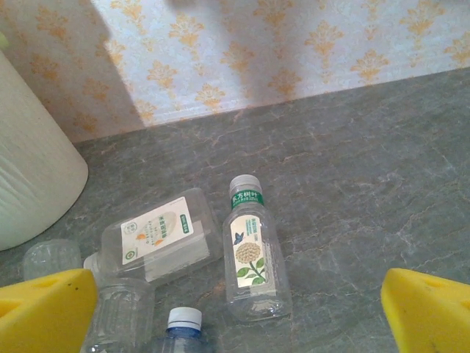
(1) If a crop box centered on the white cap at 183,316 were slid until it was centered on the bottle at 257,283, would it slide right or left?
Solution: right
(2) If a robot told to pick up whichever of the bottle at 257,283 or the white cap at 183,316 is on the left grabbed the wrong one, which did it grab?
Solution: the bottle
